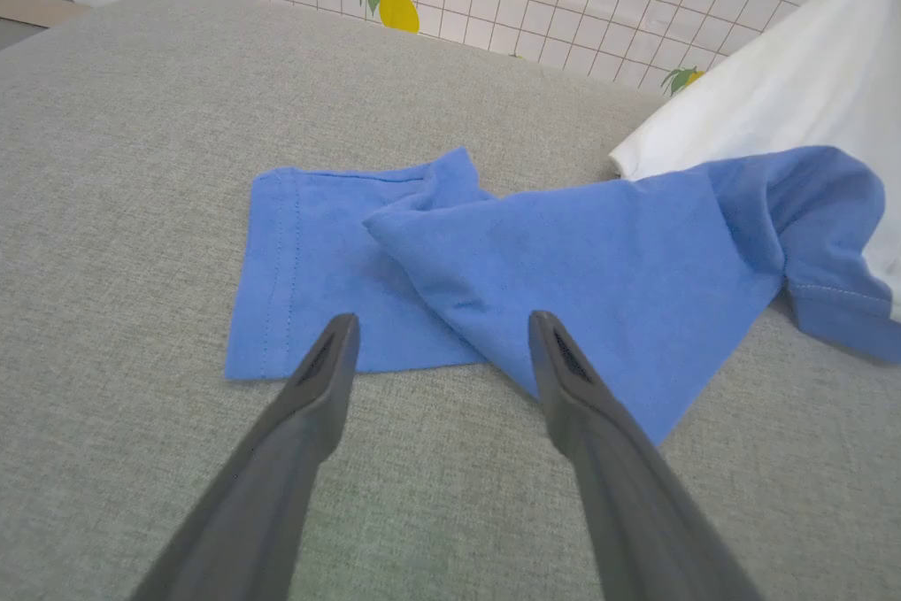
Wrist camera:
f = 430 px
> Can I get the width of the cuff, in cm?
2.1
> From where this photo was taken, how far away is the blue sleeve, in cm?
17.4
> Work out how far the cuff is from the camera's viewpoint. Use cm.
17.2
